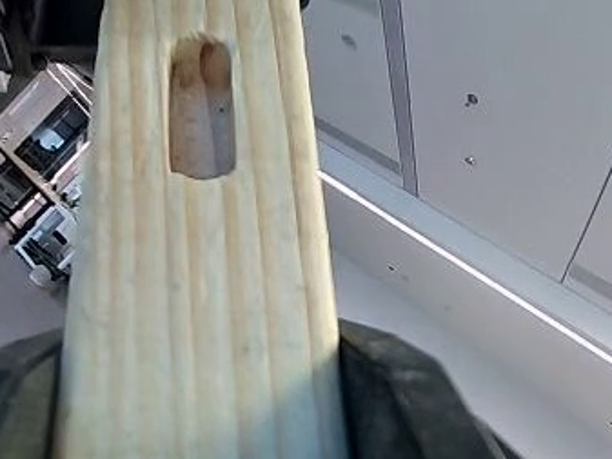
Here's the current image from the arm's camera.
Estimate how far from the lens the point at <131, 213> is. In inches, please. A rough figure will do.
3 inches
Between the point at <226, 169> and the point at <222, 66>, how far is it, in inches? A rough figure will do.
1 inch
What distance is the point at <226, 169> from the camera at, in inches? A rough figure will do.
4 inches
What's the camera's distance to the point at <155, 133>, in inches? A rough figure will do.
4 inches
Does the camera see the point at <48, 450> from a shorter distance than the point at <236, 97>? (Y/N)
Y
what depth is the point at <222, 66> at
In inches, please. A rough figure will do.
4 inches
